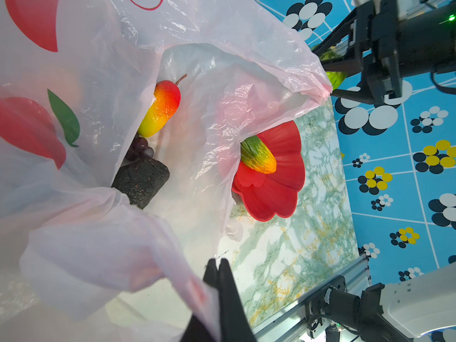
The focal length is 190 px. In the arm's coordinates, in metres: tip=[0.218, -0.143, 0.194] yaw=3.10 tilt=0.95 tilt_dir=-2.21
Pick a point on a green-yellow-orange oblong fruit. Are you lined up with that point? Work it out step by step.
Green-yellow-orange oblong fruit: pixel (257, 157)
Going straight down, the gripper lands at: (121, 238)
Error right in the picture ≈ 0.208 m
Error up in the picture ≈ 0.122 m
Picture right, in the arm's axes = (cos(yaw), sin(yaw)) = (cos(3.10), sin(3.10)) = (-0.999, 0.042)
Picture up, in the arm's axes = (-sin(yaw), cos(yaw)) = (-0.042, -0.999)
Move = error right · picture right + error up · picture up = 0.208 · (-0.999, 0.042) + 0.122 · (-0.042, -0.999) = (-0.213, -0.113) m
Goal = tip + move = (0.218, -0.143) + (-0.213, -0.113) = (0.005, -0.256) m
Distance to move = √((-0.213)² + (-0.113)²) = 0.241 m
Lined up (within 0.02 m)? 0.241 ≥ 0.02, so no
